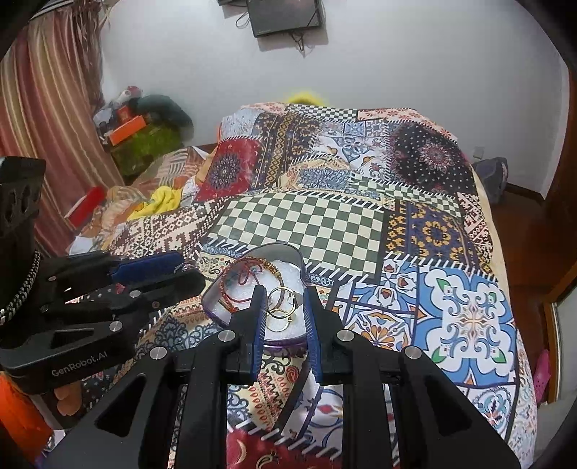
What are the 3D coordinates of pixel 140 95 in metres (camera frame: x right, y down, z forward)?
(-1.102, -1.122, 1.208)

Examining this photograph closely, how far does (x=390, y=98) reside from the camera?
1.012 m

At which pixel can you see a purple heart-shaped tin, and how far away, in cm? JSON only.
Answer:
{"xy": [216, 310], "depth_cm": 17.1}

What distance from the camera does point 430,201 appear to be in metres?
0.396

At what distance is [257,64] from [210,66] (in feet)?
1.150

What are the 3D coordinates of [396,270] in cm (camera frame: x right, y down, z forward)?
(12.2, 3.3, 21.1)

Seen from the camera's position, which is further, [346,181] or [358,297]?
[346,181]

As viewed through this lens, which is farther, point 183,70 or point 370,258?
point 183,70

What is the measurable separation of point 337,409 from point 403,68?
145.4cm

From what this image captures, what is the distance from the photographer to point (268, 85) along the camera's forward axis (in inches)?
46.26

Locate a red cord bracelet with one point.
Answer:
(236, 281)

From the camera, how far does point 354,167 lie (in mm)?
503

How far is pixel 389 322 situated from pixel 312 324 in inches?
4.98

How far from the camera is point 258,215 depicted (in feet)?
0.924

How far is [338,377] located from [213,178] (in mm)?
613

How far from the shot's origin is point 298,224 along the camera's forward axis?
0.269 meters

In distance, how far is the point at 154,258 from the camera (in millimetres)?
145

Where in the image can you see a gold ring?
[283, 307]

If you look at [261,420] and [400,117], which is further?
[400,117]

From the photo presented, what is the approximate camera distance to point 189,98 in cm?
133.9
